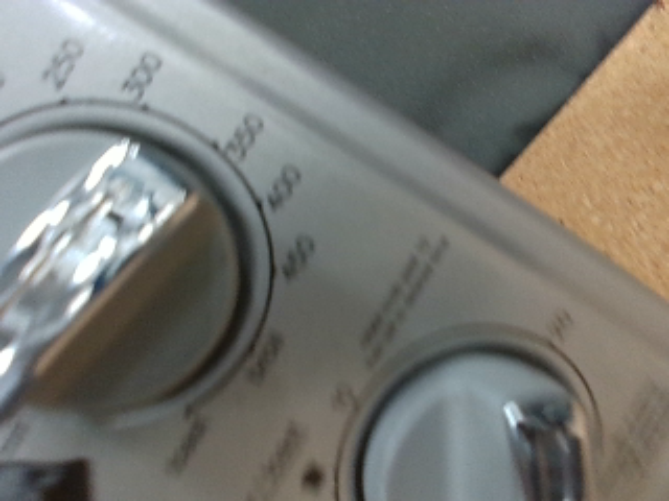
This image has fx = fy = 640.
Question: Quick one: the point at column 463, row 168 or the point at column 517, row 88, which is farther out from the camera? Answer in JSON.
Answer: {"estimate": "point at column 517, row 88"}

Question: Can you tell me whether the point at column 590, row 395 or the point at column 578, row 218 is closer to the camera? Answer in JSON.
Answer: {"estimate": "point at column 590, row 395"}

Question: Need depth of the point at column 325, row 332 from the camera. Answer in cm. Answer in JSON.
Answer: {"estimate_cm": 8.8}

